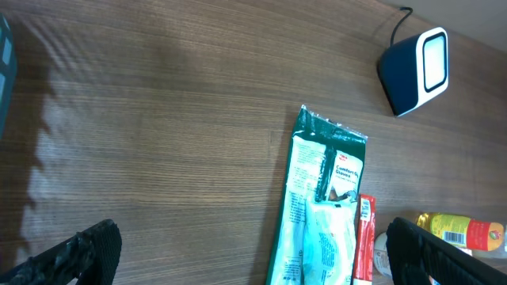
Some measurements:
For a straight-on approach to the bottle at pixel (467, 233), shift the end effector 31.3 centimetres right and 21.1 centimetres down.
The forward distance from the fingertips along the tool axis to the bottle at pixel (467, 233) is 20.7 centimetres.
